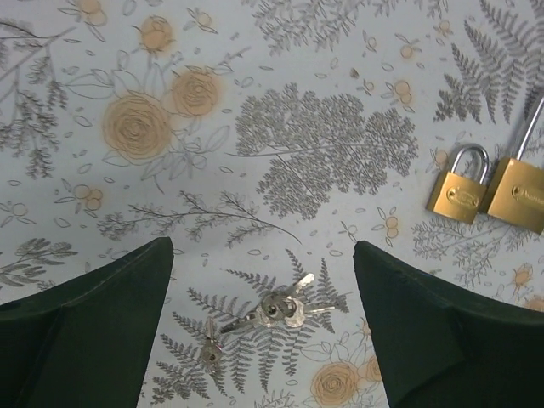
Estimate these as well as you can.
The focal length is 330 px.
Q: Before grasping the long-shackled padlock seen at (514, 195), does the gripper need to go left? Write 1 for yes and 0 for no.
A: 0
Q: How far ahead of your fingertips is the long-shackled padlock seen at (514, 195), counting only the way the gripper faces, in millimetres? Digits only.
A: 82
